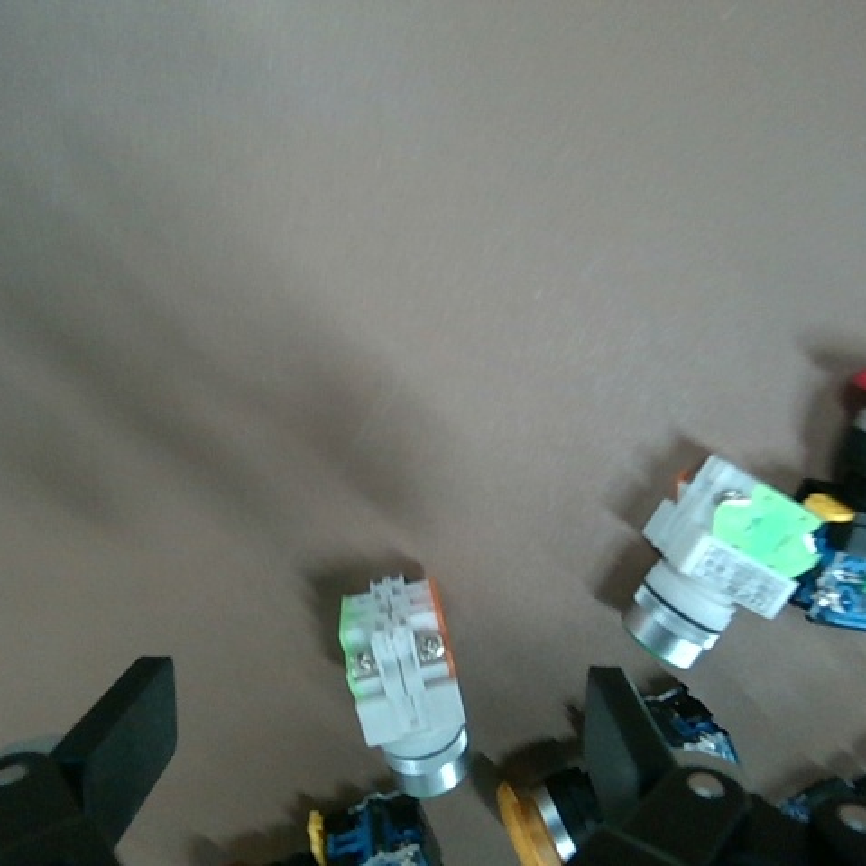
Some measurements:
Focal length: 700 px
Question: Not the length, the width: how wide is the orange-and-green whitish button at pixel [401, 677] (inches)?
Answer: 1.1 in

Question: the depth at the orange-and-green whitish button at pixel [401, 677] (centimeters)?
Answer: That's 19.5 cm.

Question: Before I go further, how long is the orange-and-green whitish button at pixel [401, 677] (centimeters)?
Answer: Around 6.9 cm, longest side.

